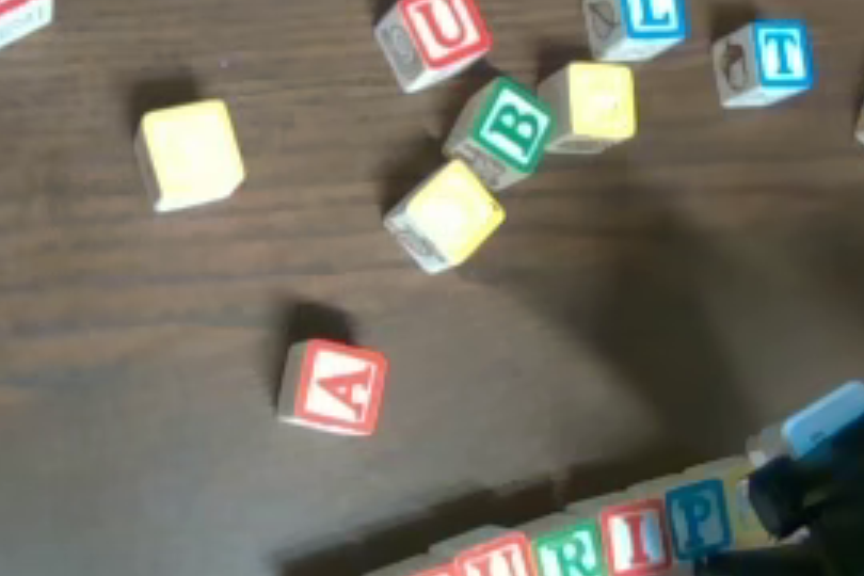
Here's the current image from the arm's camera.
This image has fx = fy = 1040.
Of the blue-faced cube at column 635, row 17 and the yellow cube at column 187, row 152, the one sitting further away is the blue-faced cube.
